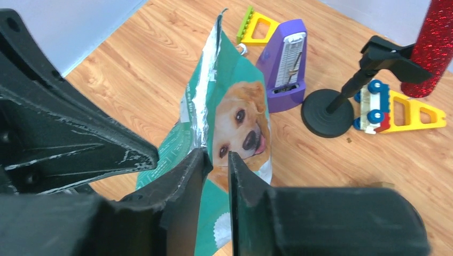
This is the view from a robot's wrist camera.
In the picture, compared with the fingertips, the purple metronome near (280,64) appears higher.
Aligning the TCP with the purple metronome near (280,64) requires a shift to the right.
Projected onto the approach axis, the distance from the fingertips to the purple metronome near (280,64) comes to 25.1 cm.
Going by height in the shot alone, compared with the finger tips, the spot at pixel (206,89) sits higher.
